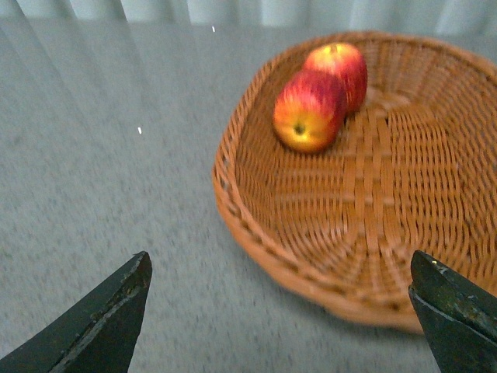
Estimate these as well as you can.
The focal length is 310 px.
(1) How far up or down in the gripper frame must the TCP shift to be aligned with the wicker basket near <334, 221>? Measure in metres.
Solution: The gripper should go 0.072 m down.
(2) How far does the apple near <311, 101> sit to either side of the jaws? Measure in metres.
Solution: Something like 0.044 m to the right.
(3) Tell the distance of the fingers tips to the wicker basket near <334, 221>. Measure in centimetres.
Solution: approx 15.1 cm
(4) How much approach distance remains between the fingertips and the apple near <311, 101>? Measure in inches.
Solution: Roughly 7.1 in.
